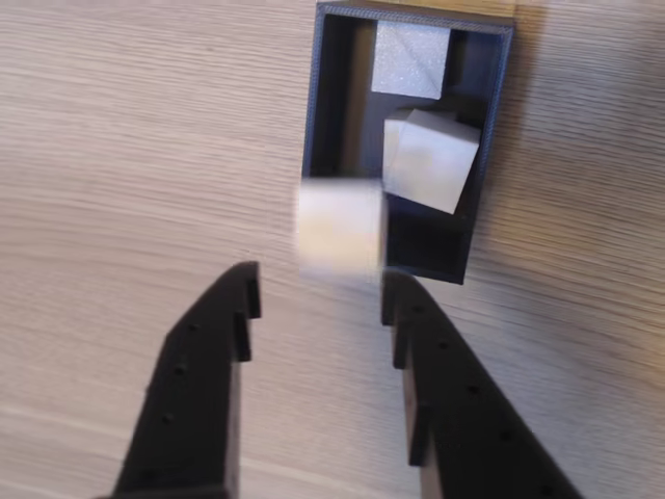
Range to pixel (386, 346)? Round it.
18 cm
